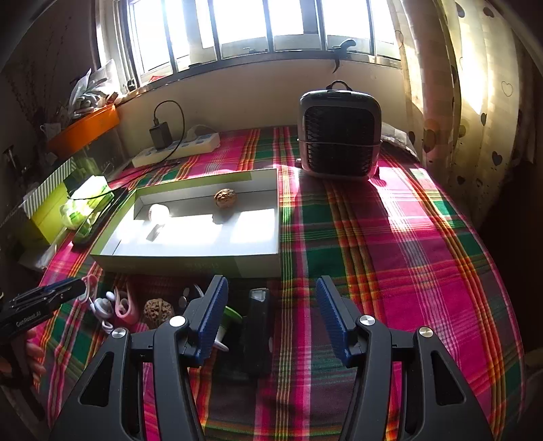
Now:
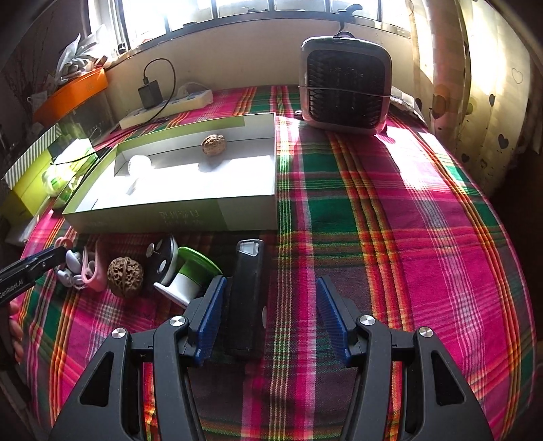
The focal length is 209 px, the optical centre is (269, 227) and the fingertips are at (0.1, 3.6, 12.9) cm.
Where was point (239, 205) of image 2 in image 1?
[251, 260]
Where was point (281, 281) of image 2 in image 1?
[284, 317]
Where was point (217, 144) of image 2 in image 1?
[228, 198]
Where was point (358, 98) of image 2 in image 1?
[351, 150]
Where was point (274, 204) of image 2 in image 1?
[278, 255]
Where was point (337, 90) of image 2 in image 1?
[331, 143]
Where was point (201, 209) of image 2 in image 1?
[220, 263]
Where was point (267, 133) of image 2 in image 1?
[271, 186]
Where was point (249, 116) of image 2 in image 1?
[255, 171]
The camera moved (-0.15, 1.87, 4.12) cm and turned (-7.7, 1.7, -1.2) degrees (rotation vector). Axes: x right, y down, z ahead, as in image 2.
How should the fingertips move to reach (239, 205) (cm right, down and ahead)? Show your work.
Same point in image 1: (251, 260)
Lens distortion: small
With the camera's turn undone = (251, 260) rotated by (7.7, -1.7, 1.2) degrees = (245, 231)
Disparity in y = 231 - 205 = 26 px
Pixels from centre = 231 - 227 = 4 px
Depth = (focal length * move down - pixels from centre * move ahead) / disparity = (209 * 1.87 - 4 * 4.12) / 26 = (390.83 - 16.48) / 26 = 374.35 / 26 = 14.4 cm
Right of the camera = (x - centre x) * depth / focal length = (239 - 269) * 14.4 / 209 = -2.1 cm
Down from the camera = (y - centre y) * depth / focal length = (205 - 227) * 14.4 / 209 = -1.5 cm
From the fingertips = (right, down, depth) - fingertips = (-2.1, -1.5, 14.4) - (0.1, 3.6, 12.9) = (-2.2, -5.1, 1.5) cm
Between the fingers? no
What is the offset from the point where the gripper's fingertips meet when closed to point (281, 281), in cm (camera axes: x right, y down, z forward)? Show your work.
Same point in image 1: (284, 317)
Lens distortion: small
With the camera's turn undone = (284, 317) rotated by (7.7, -1.7, 1.2) degrees = (276, 285)
Disparity in x = 276 - 281 = -5 px, too small to triangulate
Estimated depth: about 13.2 cm
Right of the camera = (x - centre x) * depth / focal length = (281 - 269) * 13.2 / 209 = 0.8 cm
Down from the camera = (y - centre y) * depth / focal length = (281 - 227) * 13.2 / 209 = 3.4 cm
From the fingertips = (right, down, depth) - fingertips = (0.8, 3.4, 13.2) - (0.1, 3.6, 12.9) = (0.7, -0.2, 0.3) cm
Between the fingers? yes
